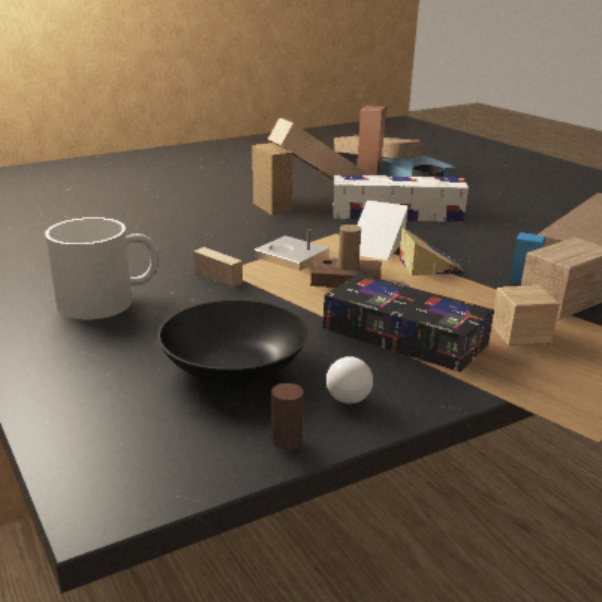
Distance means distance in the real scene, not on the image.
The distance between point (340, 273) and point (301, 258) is 7.8 cm.
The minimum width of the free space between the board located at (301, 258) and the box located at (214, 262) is 7.2 cm.
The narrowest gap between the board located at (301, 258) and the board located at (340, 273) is 1.3 cm.
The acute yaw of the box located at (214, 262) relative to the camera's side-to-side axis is 40°.
